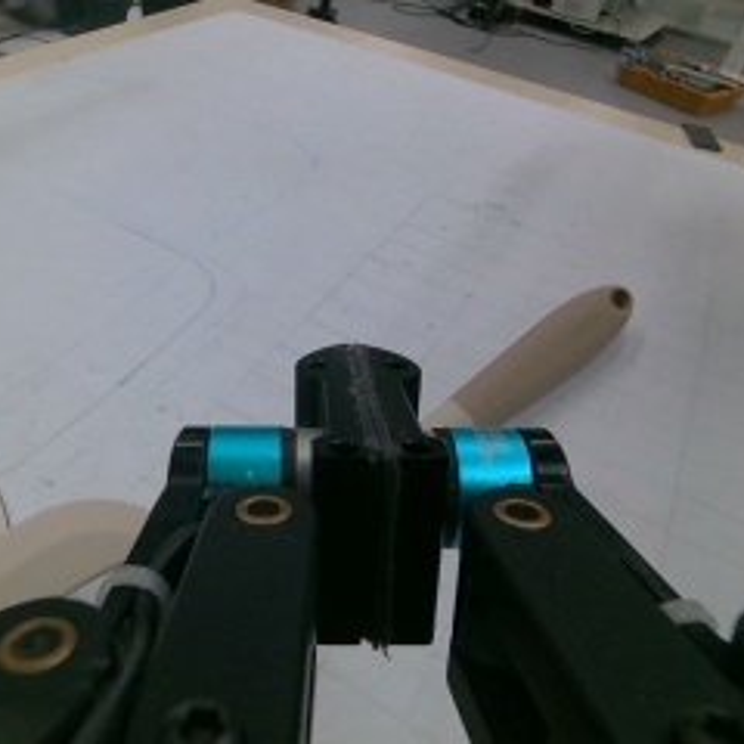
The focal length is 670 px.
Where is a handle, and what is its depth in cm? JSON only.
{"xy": [540, 351], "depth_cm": 24.0}
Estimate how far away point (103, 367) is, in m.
0.231
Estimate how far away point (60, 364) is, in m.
0.231
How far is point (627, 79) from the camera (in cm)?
270.0
